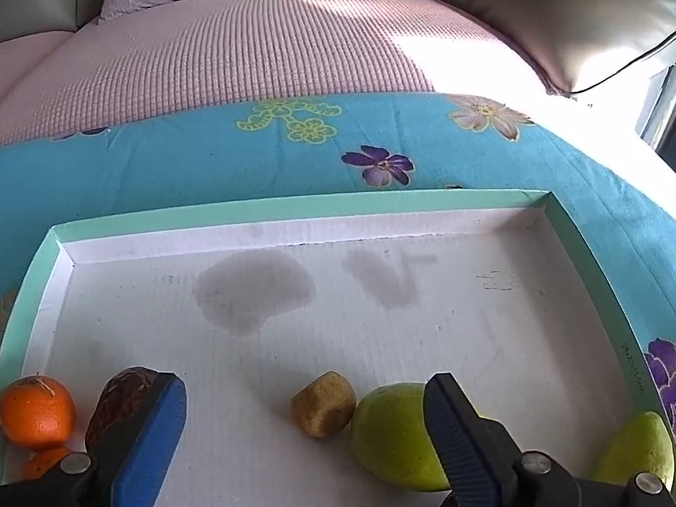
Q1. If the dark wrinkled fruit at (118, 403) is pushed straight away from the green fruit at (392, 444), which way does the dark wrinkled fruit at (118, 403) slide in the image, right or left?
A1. left

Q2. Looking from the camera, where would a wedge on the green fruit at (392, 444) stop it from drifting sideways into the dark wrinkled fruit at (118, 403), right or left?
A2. left

